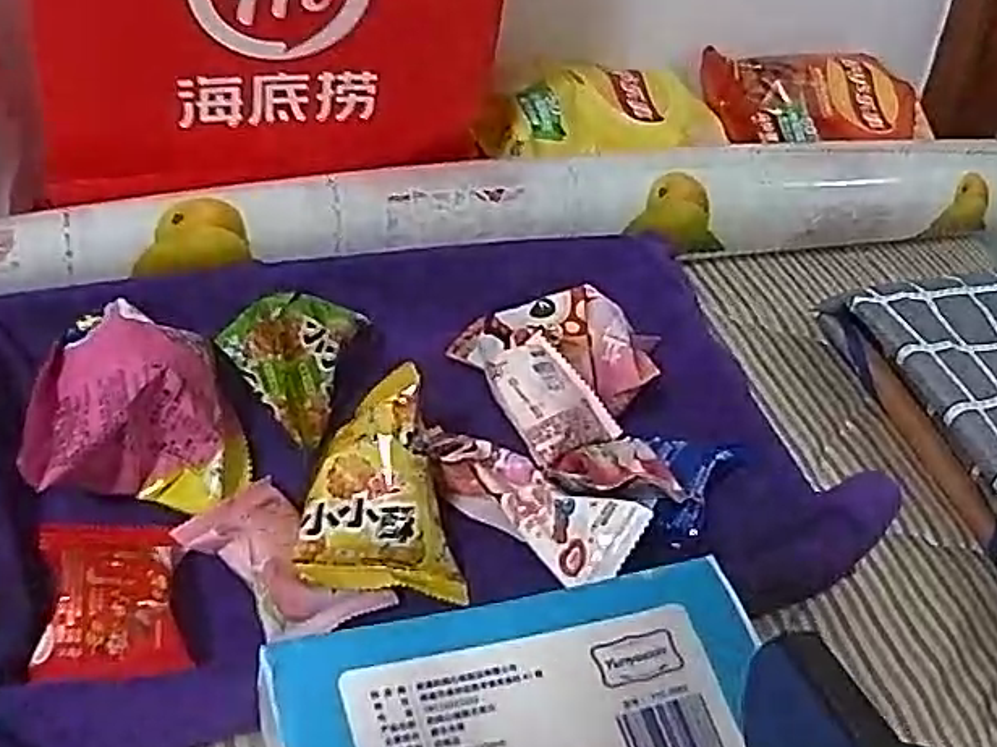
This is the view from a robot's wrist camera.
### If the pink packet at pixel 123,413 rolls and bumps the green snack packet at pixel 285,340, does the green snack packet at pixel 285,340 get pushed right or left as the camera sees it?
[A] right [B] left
A

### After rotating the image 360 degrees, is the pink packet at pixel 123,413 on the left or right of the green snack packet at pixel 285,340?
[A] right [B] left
B

